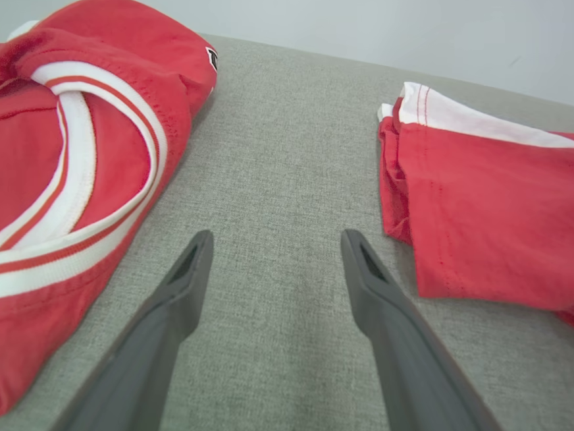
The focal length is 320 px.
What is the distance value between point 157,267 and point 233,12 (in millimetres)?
481

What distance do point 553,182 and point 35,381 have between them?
0.887 feet

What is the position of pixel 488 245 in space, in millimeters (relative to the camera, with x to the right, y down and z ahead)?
(92, 14, 147)

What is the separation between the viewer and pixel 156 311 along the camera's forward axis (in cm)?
7.2

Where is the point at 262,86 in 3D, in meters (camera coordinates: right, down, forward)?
(-0.019, -0.103, 0.256)

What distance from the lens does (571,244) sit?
0.505ft

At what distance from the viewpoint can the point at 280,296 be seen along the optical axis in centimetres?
13.5

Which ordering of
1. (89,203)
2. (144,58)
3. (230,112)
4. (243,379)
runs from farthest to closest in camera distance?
(230,112), (144,58), (89,203), (243,379)

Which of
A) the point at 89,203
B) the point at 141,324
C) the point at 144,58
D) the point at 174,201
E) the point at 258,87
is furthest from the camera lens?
the point at 258,87

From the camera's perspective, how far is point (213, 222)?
154mm

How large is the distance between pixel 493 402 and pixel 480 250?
63 mm

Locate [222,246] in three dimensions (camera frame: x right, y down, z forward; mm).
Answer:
(-30, 14, 146)

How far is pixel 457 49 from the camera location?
0.499 meters

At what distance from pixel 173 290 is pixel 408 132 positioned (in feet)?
0.573

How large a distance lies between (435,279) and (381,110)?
142 millimetres

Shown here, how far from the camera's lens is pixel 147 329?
0.224 ft

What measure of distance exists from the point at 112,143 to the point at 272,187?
0.268 ft

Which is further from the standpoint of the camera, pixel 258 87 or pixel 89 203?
pixel 258 87

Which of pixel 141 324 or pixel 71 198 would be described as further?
pixel 71 198

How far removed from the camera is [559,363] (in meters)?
0.131

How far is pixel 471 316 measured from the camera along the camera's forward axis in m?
0.140

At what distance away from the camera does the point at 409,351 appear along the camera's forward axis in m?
0.067

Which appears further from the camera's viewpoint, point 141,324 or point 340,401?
point 340,401
